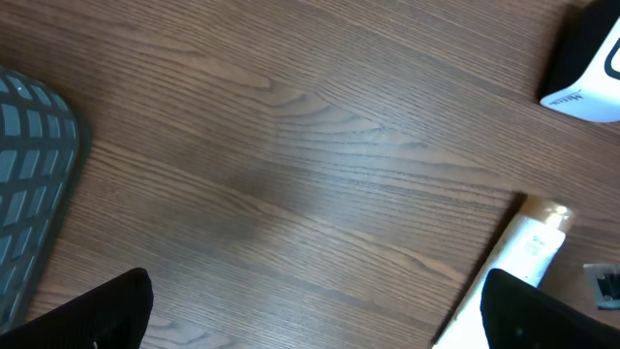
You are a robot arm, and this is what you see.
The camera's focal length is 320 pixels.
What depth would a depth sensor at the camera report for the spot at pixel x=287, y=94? 0.336 m.
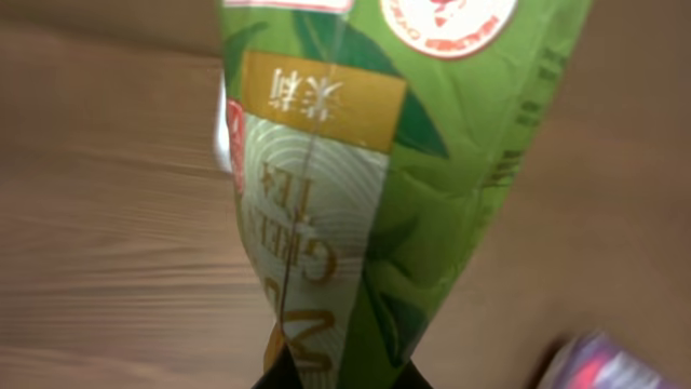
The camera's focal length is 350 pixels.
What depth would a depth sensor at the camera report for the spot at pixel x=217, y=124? 0.439 m.
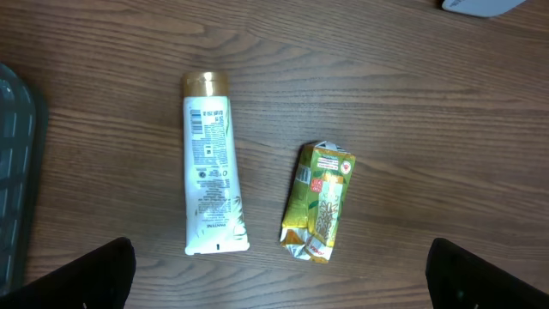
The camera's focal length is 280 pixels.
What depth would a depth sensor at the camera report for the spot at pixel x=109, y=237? 0.328 m.
